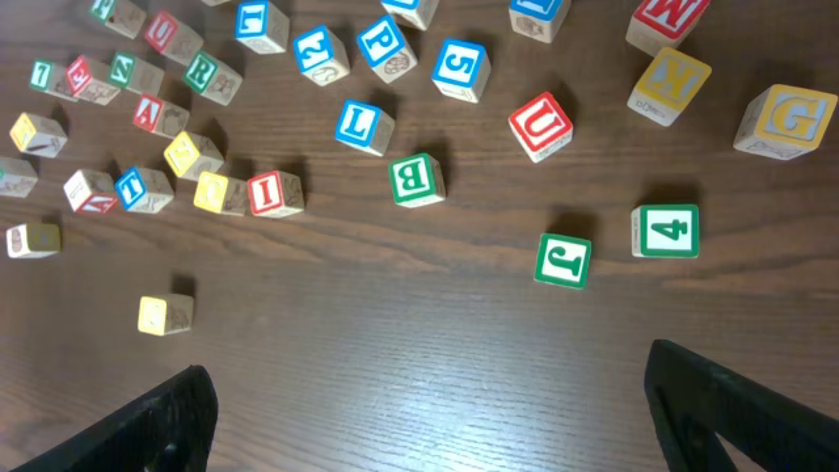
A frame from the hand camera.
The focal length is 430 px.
If I crop the image to keep only what lies right of the gripper, will the yellow-topped cube at <677, 74> still be in the crop?
Yes.
Scanning the picture right to left like Arabic text, which would you reach first, the blue-lettered cube at <365, 126> or the yellow-topped cube at <677, 74>?
The yellow-topped cube.
